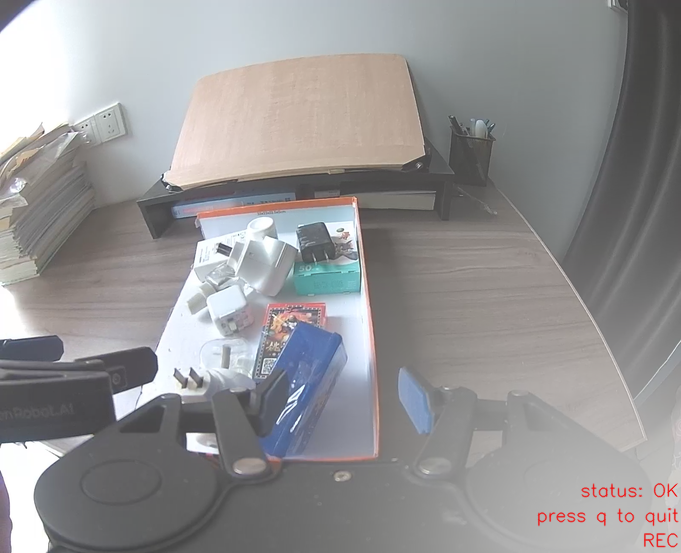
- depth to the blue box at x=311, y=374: 19 cm
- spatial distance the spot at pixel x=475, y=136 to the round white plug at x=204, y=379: 54 cm
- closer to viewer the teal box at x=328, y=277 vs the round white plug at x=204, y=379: The round white plug
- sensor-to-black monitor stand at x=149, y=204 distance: 44 cm
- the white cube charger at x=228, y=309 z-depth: 30 cm
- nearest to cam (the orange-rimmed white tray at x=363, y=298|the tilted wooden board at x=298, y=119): The orange-rimmed white tray
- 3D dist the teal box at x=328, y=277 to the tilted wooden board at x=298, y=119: 27 cm
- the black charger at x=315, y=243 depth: 32 cm
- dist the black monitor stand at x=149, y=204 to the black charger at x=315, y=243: 33 cm
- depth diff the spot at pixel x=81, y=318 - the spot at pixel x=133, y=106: -14 cm
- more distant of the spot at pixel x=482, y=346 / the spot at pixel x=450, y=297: The spot at pixel x=450, y=297
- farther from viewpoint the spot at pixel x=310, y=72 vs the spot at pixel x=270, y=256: The spot at pixel x=310, y=72
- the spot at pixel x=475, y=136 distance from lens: 47 cm
